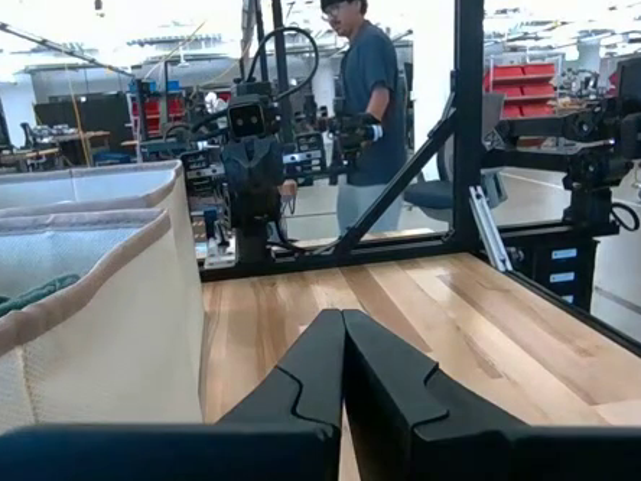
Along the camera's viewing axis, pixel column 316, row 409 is 6.1 cm out.
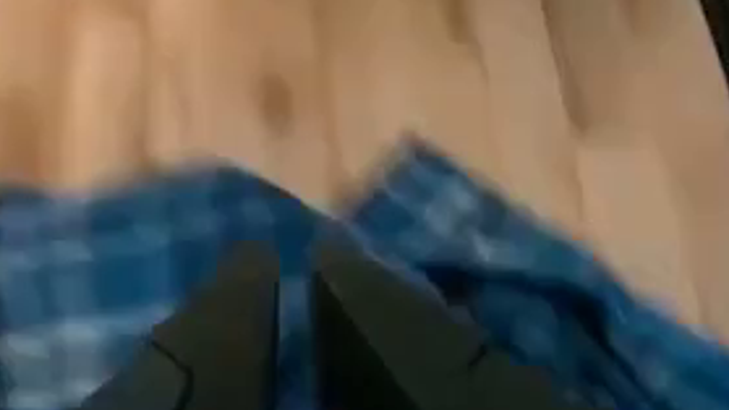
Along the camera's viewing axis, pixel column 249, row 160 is 43.8 cm out.
